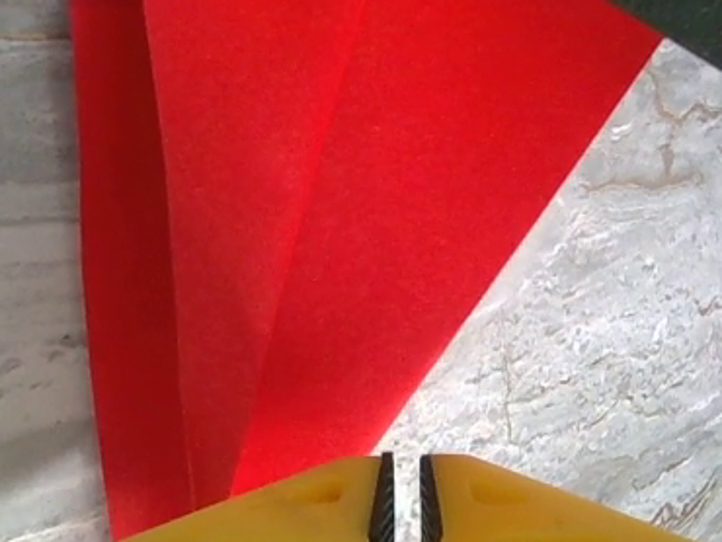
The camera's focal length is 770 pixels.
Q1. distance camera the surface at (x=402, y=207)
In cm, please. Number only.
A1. 12.1

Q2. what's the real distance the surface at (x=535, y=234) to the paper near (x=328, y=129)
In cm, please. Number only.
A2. 5.7

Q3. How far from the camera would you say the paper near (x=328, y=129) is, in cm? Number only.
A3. 10.9

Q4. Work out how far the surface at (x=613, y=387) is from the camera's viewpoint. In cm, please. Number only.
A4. 18.4

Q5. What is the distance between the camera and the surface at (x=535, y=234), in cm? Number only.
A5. 14.9

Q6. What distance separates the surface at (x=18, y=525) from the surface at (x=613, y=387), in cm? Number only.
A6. 13.3

